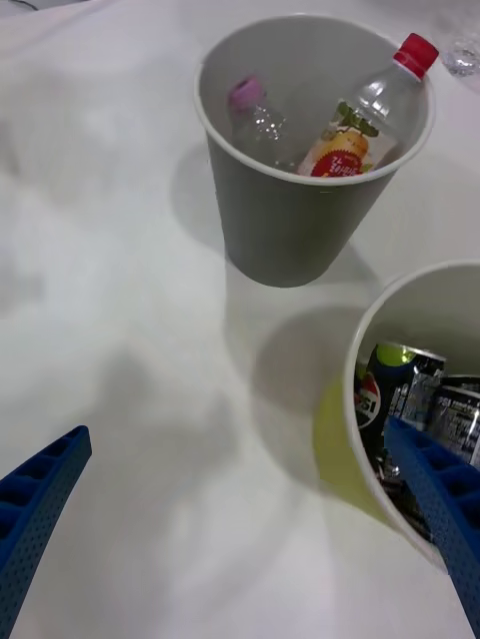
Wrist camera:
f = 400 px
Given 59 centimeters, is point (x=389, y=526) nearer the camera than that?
Yes

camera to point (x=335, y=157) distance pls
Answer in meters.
0.358

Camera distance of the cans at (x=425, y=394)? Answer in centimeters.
28.1

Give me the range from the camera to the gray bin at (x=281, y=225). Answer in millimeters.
367

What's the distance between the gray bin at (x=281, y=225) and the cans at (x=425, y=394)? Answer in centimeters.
19.1

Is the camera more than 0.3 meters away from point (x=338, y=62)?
Yes

